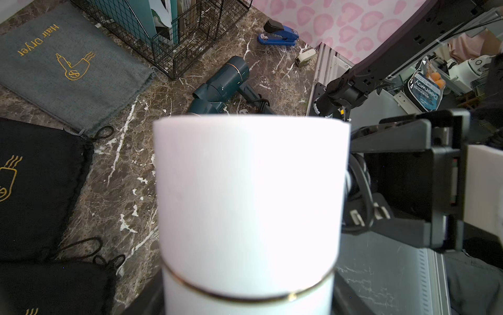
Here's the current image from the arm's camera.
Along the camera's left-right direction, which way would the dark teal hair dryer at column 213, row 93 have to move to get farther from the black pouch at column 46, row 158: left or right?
Right
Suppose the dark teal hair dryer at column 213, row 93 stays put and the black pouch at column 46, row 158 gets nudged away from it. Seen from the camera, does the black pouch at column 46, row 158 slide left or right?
Left
